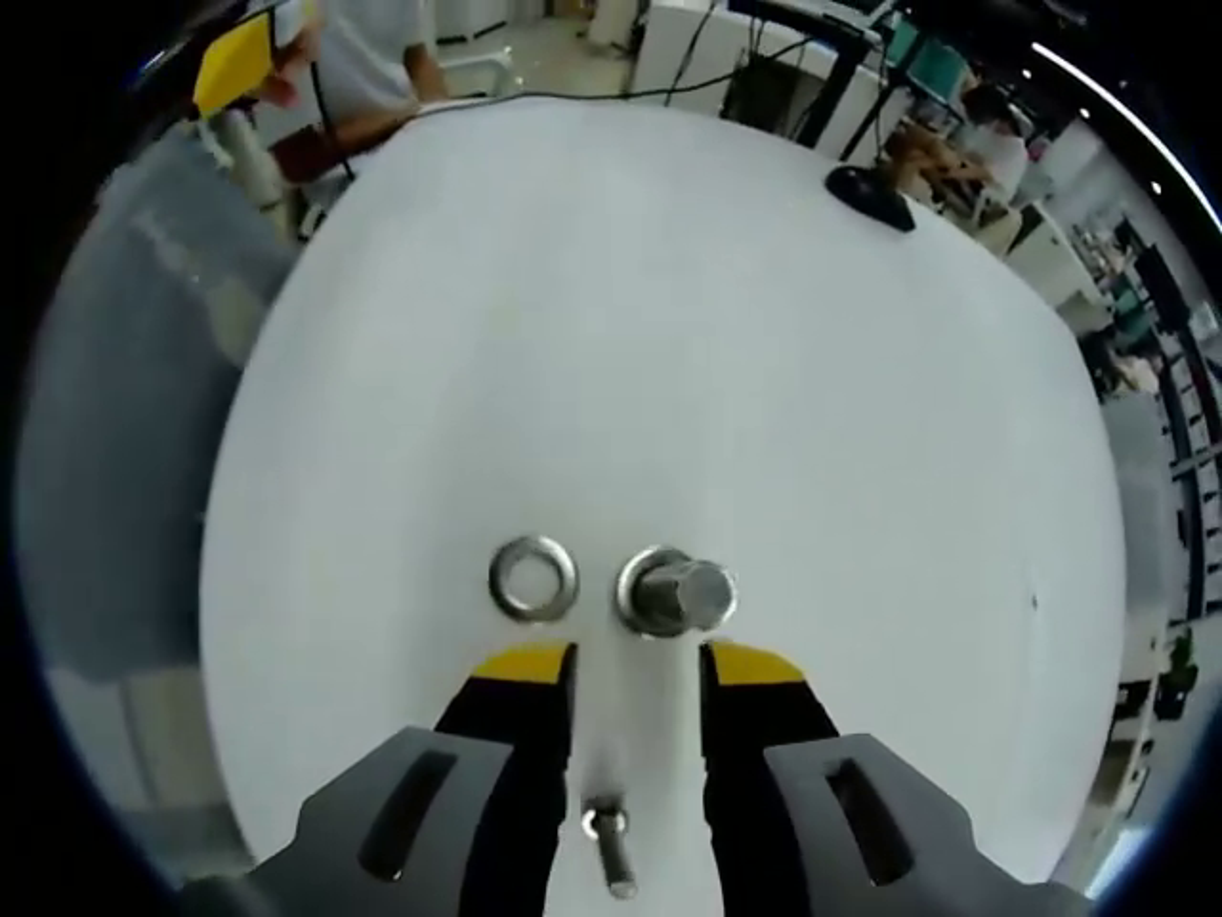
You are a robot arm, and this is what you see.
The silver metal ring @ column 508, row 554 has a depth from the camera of one hundred fifty-seven millimetres.
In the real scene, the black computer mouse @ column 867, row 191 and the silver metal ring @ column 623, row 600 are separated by four hundred one millimetres, point to point.
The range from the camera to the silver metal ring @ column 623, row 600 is one hundred fifty-eight millimetres.
